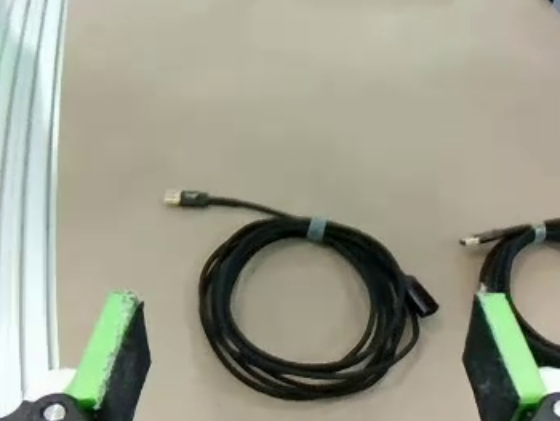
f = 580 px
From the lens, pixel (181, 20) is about 59.8 cm away.
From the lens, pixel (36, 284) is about 57.1 cm away.
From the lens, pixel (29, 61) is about 76.0 cm away.
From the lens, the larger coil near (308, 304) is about 41.7 cm away.
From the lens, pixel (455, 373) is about 39.1 cm away.
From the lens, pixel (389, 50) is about 58.7 cm away.
